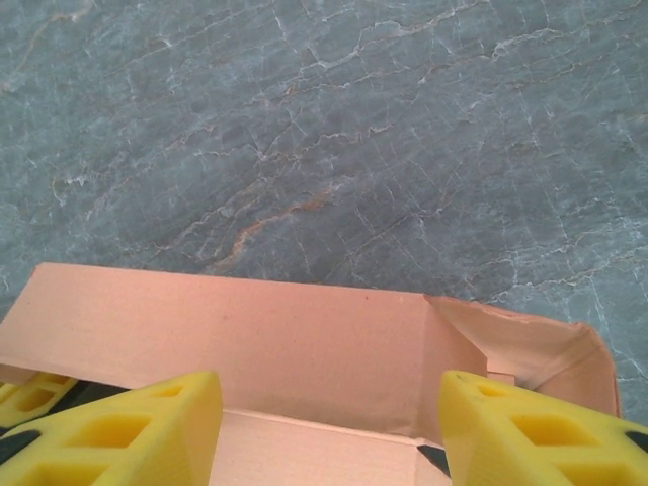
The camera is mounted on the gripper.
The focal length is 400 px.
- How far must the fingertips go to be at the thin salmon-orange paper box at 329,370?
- 1.6 centimetres
